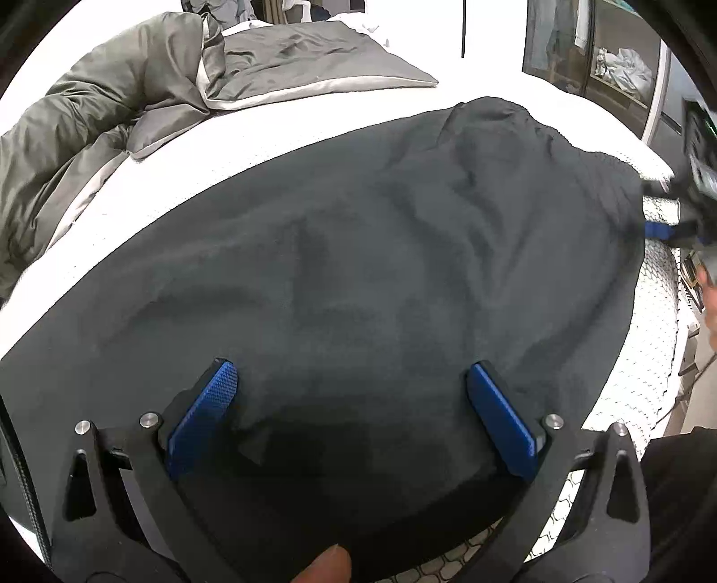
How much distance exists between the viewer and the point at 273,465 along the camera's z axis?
0.307 feet

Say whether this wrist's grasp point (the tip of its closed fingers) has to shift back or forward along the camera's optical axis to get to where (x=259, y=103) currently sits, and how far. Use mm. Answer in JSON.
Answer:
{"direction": "forward", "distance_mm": 284}

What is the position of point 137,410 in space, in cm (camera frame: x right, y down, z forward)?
(-11.2, 6.4, 10.2)

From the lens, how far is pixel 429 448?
0.311ft

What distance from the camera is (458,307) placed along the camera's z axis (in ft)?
0.398

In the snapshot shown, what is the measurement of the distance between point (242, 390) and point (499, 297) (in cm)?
12.8

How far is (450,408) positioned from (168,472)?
10.3 centimetres

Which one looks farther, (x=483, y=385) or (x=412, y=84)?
(x=412, y=84)

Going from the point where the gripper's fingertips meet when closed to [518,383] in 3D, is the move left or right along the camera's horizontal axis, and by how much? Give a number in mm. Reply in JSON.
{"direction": "right", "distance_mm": 72}

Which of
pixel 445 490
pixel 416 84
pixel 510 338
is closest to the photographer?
pixel 445 490

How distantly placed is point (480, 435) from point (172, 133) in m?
0.615

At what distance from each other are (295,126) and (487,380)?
37.1cm

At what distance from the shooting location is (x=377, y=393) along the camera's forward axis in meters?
0.109

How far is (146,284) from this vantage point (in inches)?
5.65

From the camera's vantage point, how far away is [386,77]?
374mm

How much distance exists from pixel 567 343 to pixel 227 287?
0.571 feet

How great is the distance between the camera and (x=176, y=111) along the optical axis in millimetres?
390

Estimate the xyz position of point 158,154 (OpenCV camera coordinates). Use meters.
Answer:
(-0.350, -0.237, 0.371)

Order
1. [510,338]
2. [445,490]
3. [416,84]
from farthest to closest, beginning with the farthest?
[416,84] → [510,338] → [445,490]

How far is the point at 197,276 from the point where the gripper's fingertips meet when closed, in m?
0.096

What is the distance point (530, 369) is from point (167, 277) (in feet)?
0.660

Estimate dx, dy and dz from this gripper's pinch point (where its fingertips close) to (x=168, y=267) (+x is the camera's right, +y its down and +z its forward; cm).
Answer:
(-11.6, -4.6, 1.8)

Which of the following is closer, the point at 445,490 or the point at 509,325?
the point at 445,490

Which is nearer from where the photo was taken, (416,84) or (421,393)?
(421,393)

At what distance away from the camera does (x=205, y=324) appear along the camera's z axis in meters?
0.127

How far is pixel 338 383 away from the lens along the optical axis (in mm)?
112

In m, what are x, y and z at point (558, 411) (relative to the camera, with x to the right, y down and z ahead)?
(0.090, 0.054, 0.088)
